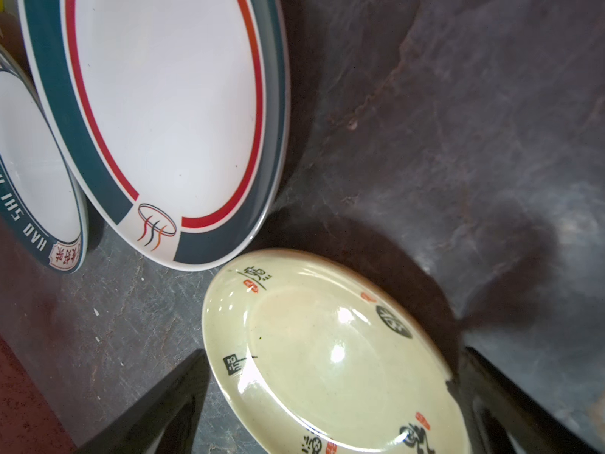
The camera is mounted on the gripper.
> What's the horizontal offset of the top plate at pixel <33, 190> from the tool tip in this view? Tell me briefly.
Looks like 27cm to the left.
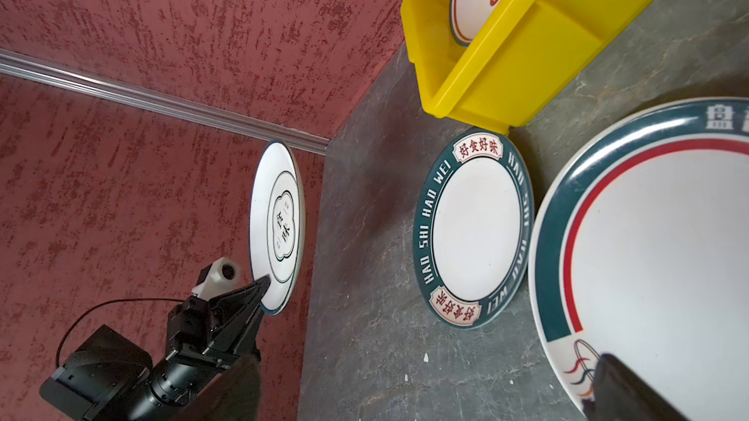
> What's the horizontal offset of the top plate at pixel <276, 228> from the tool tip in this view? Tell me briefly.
Looks like 17cm to the left.
